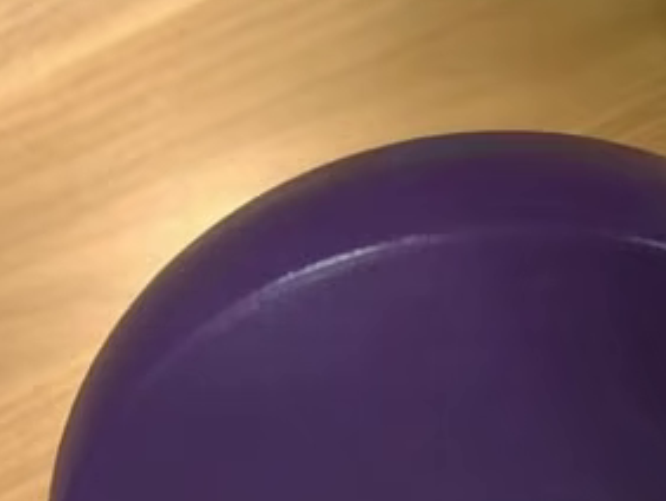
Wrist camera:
[INFO] the spot at pixel (442, 152) or the spot at pixel (72, 235) farther away: the spot at pixel (72, 235)
[INFO] measured distance the spot at pixel (72, 235) to the spot at pixel (558, 280): 27 cm
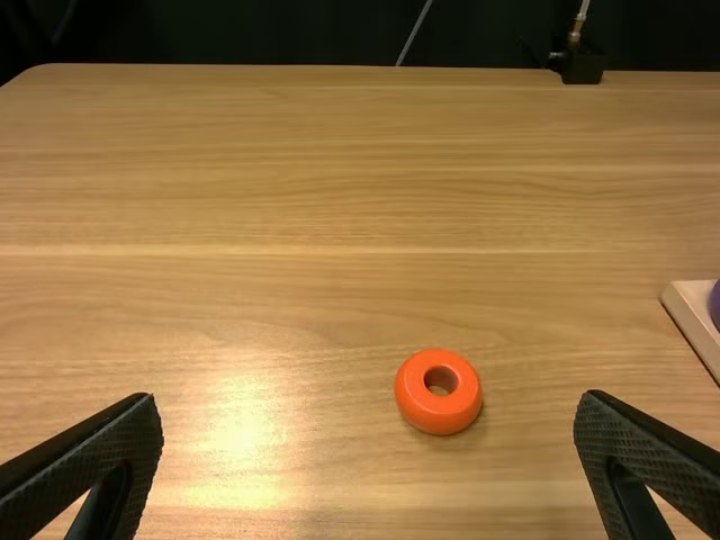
[INFO] the spot at pixel (387, 519) or the spot at pixel (88, 233) farther away: the spot at pixel (88, 233)
[INFO] measured distance the spot at pixel (344, 371) to the spot at pixel (528, 46): 54 cm
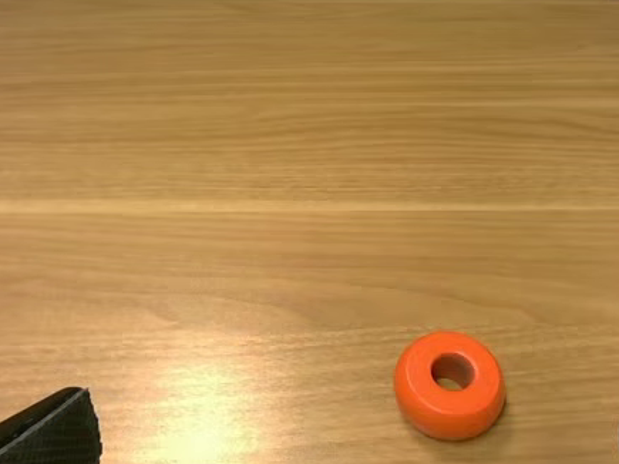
[INFO] the spot at pixel (49, 9) or the spot at pixel (194, 74) farther away: the spot at pixel (49, 9)
[INFO] measured distance the spot at pixel (49, 9) to the spot at pixel (2, 387): 39 cm
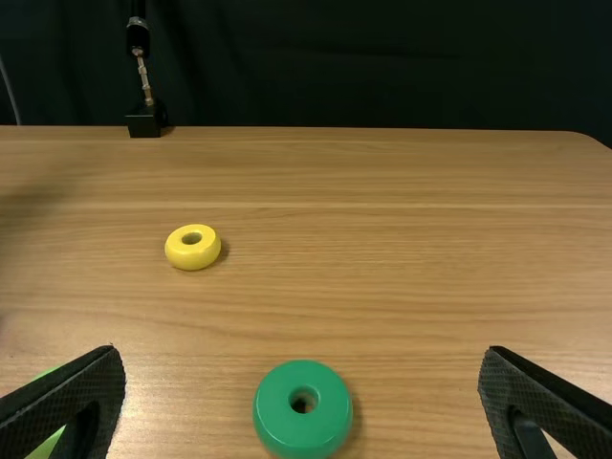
[INFO] the spot at pixel (179, 201) or the spot at pixel (337, 134) farther away: the spot at pixel (337, 134)
[INFO] measured distance the spot at pixel (179, 201) to the spot at pixel (510, 257): 35 cm
